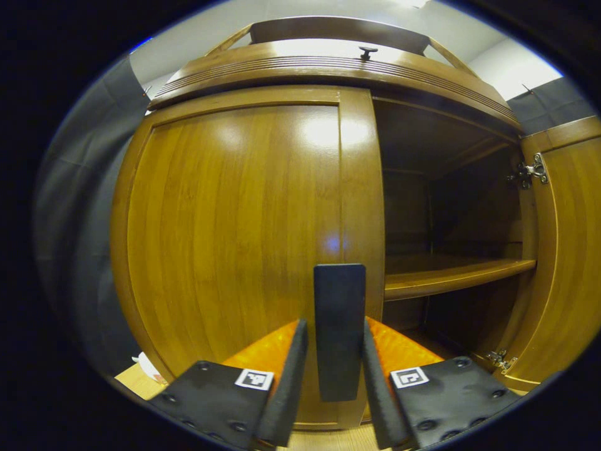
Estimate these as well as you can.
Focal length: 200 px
A string stretched from the point at 216,204 to the point at 379,186 would measure 13 cm.
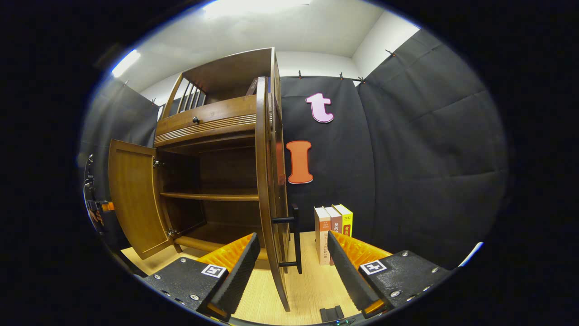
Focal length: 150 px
A string stretched from the point at 199,222 to the point at 355,82 would measure 136 cm.
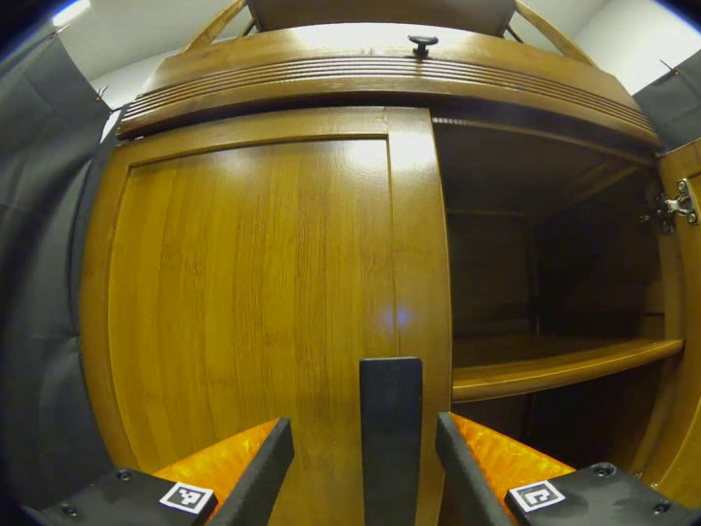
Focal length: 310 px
A string stretched from the point at 493,467 to the point at 318,86 would measure 29 cm.
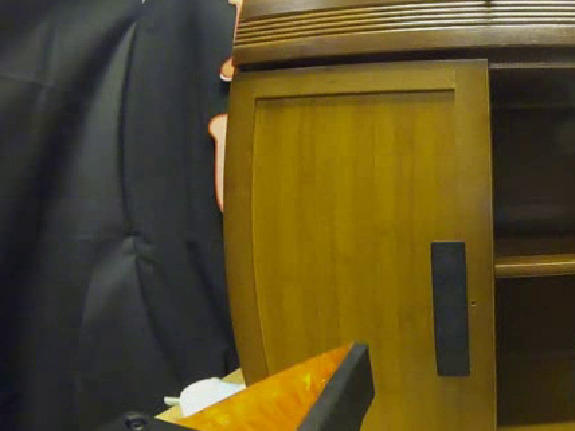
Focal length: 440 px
A string stretched from the point at 383,124 to the point at 161,69 would measure 99 cm.
